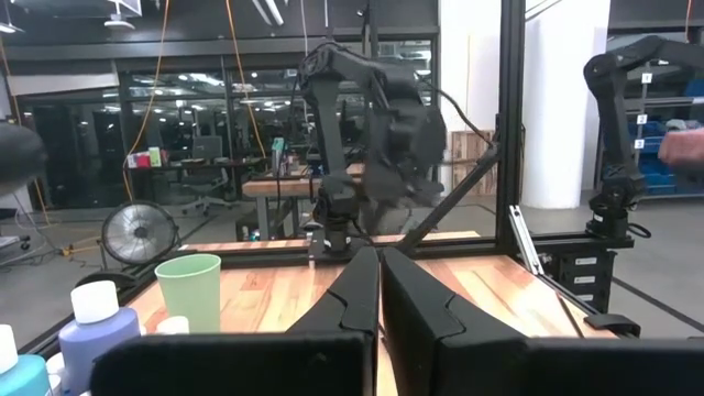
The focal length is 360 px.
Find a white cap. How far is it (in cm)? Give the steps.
Position in the image: (94, 296)
Edge pixels: (91, 282), (98, 320)
Apparent size = sqrt((98 - 91)^2 + (320 - 282)^2) = 39 px
Physical size: about 2.9 cm
Distance from the camera = focal length * physical size / apparent size = 360 * 2.9 / 39 = 26.8 cm
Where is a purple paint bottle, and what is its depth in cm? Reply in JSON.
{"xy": [103, 326], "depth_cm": 26.0}
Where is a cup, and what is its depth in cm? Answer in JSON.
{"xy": [189, 274], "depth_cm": 45.2}
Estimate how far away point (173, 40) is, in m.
3.972
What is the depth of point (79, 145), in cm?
413.4
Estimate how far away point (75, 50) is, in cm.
399.9
